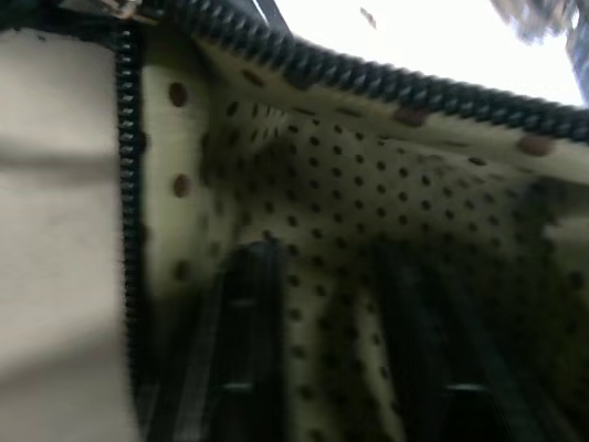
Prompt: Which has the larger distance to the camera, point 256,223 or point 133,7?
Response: point 256,223

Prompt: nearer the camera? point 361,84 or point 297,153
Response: point 361,84

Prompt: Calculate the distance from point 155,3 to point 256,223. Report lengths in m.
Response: about 0.059 m

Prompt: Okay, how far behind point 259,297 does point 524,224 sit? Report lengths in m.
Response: about 0.039 m

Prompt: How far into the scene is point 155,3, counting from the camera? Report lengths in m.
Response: about 0.062 m

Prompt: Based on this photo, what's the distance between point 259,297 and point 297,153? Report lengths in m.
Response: about 0.057 m

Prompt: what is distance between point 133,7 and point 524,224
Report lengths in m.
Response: about 0.097 m

